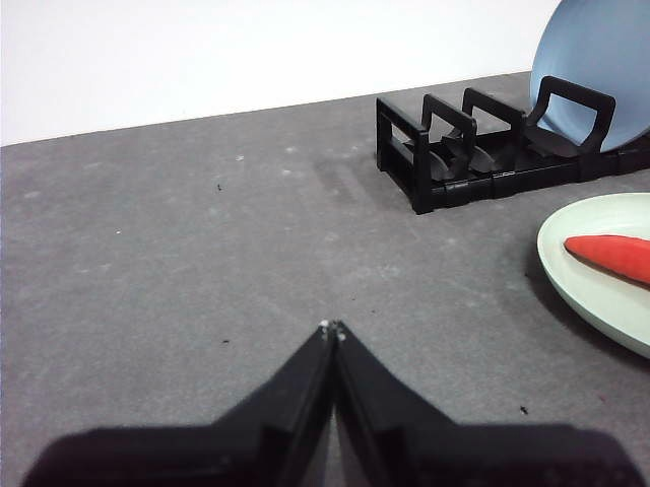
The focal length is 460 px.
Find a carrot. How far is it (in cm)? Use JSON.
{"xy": [615, 255], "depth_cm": 31.9}
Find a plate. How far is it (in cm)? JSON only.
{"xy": [588, 273], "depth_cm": 33.2}
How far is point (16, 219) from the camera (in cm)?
47.0
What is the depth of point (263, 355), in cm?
29.1
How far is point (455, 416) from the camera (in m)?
0.246
